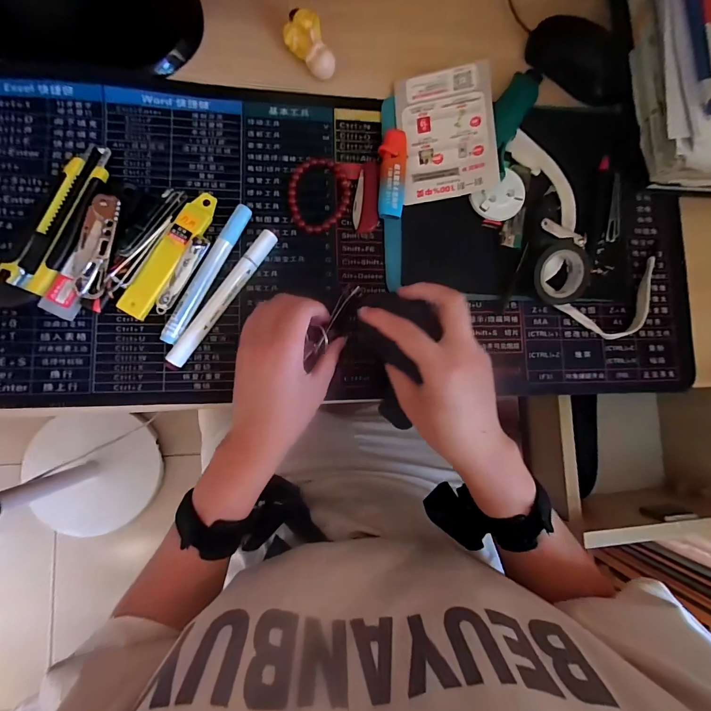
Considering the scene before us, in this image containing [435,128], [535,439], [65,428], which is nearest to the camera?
[435,128]

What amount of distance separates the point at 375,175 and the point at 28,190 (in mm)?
309

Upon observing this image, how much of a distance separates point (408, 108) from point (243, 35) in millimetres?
174

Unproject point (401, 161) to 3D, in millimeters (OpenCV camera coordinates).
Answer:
(44, -184, 349)

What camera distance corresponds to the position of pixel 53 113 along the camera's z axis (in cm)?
32.7

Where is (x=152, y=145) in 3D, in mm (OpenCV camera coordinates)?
(-186, -193, 339)

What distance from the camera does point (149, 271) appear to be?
31.5cm

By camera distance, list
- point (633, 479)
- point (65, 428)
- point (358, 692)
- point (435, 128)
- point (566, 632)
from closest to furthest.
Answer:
point (358, 692), point (566, 632), point (435, 128), point (633, 479), point (65, 428)

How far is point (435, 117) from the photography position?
0.357 metres

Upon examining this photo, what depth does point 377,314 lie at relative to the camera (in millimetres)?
283

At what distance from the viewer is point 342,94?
36.5 centimetres

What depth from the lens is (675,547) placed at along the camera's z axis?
604mm

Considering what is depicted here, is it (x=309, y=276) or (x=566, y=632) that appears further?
(x=309, y=276)

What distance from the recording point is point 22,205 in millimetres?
321

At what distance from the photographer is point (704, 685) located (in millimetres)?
204

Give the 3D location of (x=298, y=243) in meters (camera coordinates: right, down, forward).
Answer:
(-0.053, -0.105, 0.346)

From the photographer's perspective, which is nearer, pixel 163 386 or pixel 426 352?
pixel 426 352

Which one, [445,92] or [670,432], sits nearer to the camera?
[445,92]

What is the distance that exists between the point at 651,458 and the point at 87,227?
29.28 inches

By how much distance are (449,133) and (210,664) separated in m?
0.444

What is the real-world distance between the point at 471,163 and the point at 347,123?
0.128 m

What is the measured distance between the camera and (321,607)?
9.90 inches

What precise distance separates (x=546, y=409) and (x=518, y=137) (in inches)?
12.12
